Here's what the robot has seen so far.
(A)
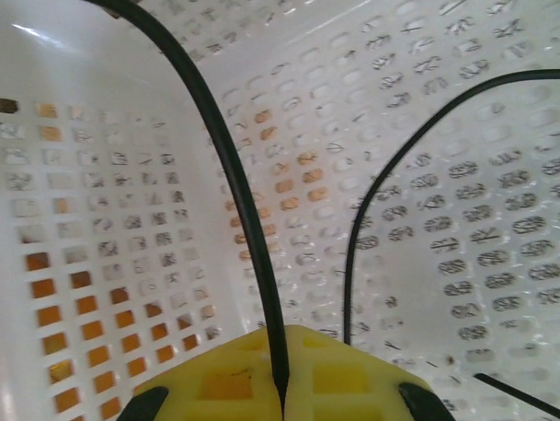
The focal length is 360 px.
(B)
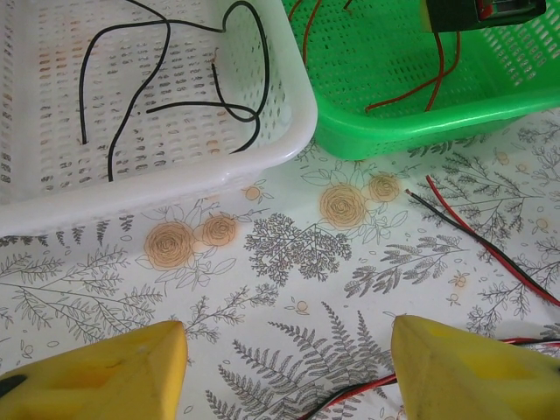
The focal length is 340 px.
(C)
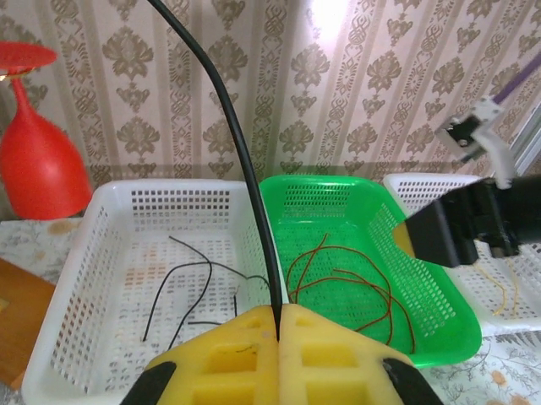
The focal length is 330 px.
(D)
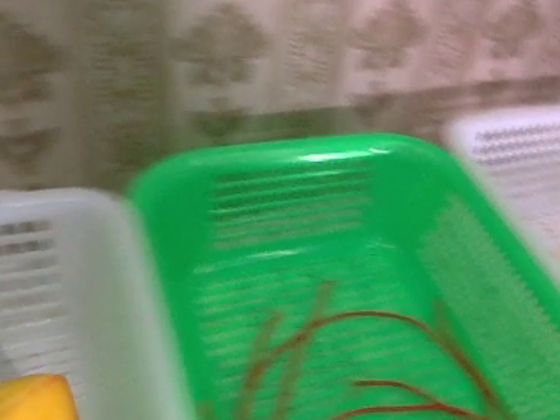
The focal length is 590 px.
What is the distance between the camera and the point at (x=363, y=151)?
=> 18.5in
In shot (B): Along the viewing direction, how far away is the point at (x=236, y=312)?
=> 10.1in
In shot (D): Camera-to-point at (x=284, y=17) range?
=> 16.9in
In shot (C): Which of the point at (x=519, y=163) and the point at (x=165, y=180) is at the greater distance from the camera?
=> the point at (x=519, y=163)
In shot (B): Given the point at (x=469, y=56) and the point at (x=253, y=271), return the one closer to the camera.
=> the point at (x=253, y=271)
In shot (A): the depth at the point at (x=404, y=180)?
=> 6.2in
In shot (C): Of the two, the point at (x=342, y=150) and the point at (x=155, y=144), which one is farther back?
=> the point at (x=342, y=150)
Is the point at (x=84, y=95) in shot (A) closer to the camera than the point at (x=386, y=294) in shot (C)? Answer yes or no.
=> yes
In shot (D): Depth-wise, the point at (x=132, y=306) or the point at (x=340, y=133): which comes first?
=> the point at (x=132, y=306)
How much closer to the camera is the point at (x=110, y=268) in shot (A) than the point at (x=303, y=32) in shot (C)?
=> 14.2in
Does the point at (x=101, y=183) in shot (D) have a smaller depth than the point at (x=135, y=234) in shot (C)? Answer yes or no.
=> yes
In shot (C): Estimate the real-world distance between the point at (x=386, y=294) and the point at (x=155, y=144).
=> 18.7in
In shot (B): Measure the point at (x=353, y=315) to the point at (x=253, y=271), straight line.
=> 3.3in
